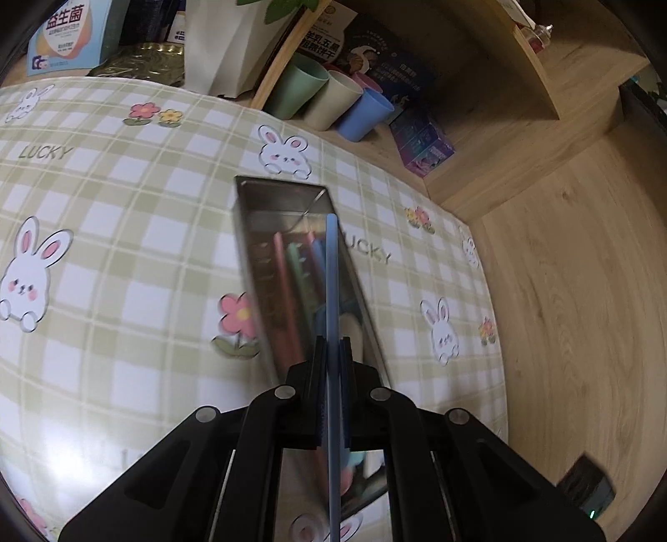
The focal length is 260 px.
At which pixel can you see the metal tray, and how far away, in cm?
[279,184], 21.7 cm

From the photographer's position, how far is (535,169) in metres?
0.381

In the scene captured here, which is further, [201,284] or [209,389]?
[201,284]

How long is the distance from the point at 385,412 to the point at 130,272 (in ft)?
0.633

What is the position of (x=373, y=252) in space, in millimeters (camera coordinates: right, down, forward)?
(51, -30, 311)

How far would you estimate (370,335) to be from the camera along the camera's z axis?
207 millimetres

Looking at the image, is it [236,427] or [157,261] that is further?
[157,261]

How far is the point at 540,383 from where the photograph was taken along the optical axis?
0.340 m

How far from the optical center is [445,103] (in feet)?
1.694

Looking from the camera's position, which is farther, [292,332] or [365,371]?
[292,332]

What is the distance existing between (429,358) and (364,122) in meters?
0.406

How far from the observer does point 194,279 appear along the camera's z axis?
0.181 metres

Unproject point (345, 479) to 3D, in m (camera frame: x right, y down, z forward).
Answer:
(0.011, 0.162, 0.159)

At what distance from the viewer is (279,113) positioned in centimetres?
34.6

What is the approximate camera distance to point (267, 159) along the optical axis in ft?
0.905

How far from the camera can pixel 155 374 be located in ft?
0.452

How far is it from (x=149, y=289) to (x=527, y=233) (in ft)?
2.068

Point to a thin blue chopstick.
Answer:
[332, 271]

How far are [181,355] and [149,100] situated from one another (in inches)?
12.40
